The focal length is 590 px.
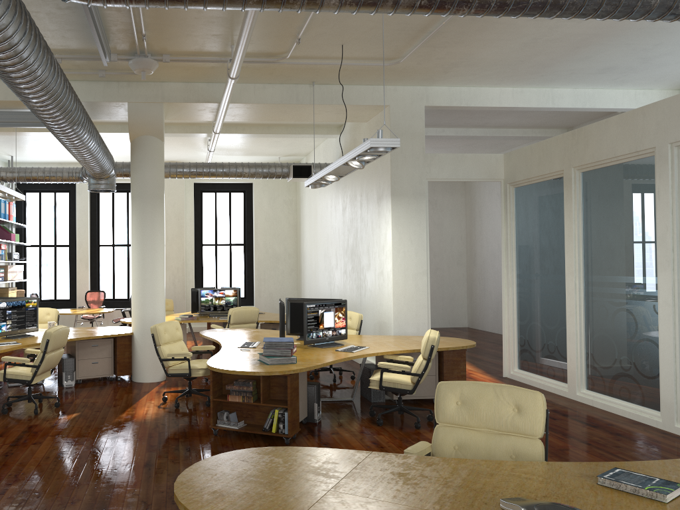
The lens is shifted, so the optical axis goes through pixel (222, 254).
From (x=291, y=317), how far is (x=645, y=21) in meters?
5.32

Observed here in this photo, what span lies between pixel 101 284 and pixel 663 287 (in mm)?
18106

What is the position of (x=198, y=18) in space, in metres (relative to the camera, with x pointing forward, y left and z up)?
(6.41, 0.26, 2.58)

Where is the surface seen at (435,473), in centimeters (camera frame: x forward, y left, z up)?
(282, -102, -104)

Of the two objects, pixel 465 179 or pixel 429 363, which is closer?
pixel 429 363

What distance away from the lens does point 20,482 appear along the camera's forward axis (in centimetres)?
477

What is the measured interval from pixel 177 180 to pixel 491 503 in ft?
43.9

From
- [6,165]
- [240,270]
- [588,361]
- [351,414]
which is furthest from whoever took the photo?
[240,270]

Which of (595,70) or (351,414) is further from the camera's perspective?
(595,70)

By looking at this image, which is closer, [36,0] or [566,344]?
[36,0]

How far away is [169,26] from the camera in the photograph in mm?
6639

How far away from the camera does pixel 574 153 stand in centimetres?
741

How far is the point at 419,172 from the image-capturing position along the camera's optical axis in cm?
891

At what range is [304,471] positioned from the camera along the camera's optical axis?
285 centimetres

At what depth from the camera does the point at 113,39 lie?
22.9 ft

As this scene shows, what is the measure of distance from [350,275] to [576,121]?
528 centimetres

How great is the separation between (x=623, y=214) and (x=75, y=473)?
649 cm

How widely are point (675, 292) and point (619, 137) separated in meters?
1.86

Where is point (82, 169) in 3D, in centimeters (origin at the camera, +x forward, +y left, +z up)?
(1154, 275, 167)

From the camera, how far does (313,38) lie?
7.03 m

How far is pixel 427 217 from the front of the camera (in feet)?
29.3

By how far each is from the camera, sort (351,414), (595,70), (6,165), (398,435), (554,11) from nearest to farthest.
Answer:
(554,11) → (398,435) → (351,414) → (595,70) → (6,165)

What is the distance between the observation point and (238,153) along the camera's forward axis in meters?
14.2
